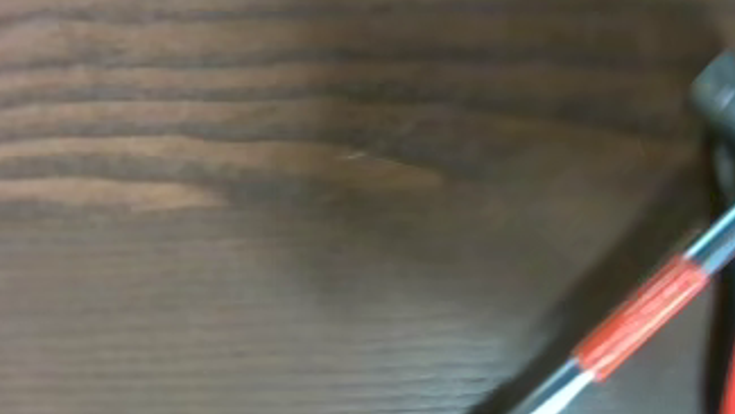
Query: Depth of the surface at 575,150 from the viewer?
1: 0.040 meters
2: 0.393 meters
3: 0.085 meters
4: 0.183 meters
Result: 4
Query: Please give distance of the surface at 173,59 from the surface at 30,261.
1: 0.037 meters
2: 0.069 meters
Result: 2
Query: From the camera, how far is the surface at 351,365?
1: 0.100 meters
2: 0.195 meters
3: 0.380 meters
Result: 2
Query: Report the depth value at the surface at 30,261.
1: 0.116 meters
2: 0.221 meters
Result: 2
Query: whether the surface at 46,111 is farther from the viewer than the surface at 584,313
1: Yes
2: No
Result: 1
Query: What's the camera-distance offset of the surface at 173,59 beyond the surface at 693,200?
1: 0.039 meters
2: 0.021 meters
3: 0.006 meters
4: 0.012 meters
Result: 1
